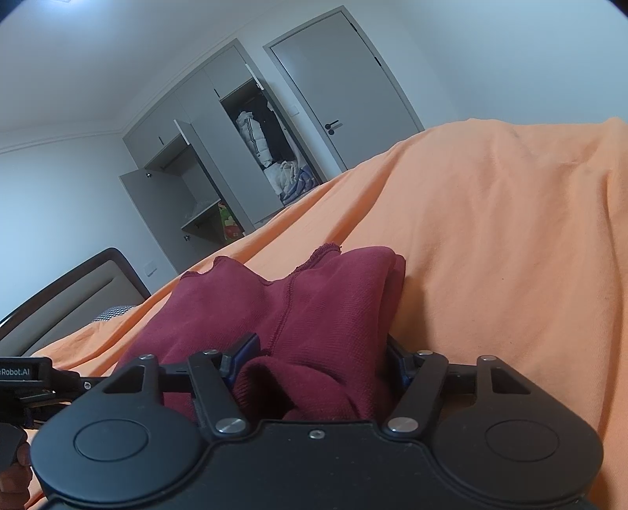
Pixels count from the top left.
Checking the grey wardrobe at (236, 157) against the dark headboard at (71, 294), the one with less depth is the dark headboard.
Given the closed door at (345, 90) and pixel (413, 220), the farther one from the lens is the closed door at (345, 90).
Measured from the camera, the farther of pixel (503, 114) and pixel (238, 190) is pixel (238, 190).
Pixel (148, 266) and the dark headboard at (71, 294) are 0.96 m apart.
In the real scene, the grey wardrobe at (236, 157) and the closed door at (345, 90) are separated by 1.15 m, point to point.
By my estimate, pixel (278, 58) is 2.06 m from the camera.
Of pixel (148, 266) and pixel (477, 133), the one with the larger depth is pixel (148, 266).
